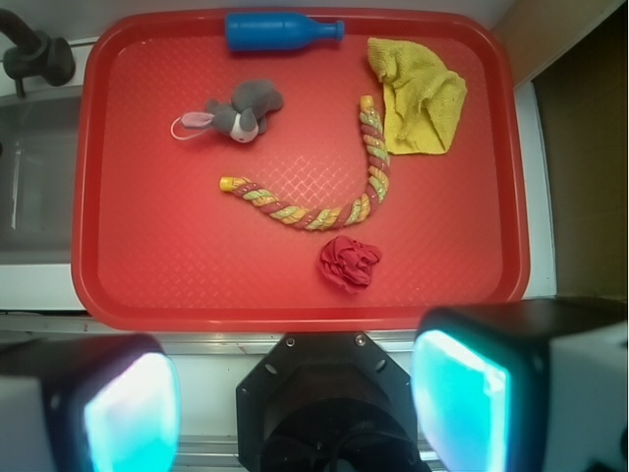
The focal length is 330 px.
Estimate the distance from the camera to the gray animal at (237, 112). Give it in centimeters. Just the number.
27.5
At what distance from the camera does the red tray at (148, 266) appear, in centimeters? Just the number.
28.7
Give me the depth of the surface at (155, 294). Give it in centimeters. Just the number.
28.5
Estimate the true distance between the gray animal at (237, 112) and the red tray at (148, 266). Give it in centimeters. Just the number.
15.6
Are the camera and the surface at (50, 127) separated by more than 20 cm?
Yep.
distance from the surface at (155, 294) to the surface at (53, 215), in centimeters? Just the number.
12.6
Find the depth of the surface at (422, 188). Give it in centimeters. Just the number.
30.0
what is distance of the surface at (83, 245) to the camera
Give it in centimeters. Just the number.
27.4
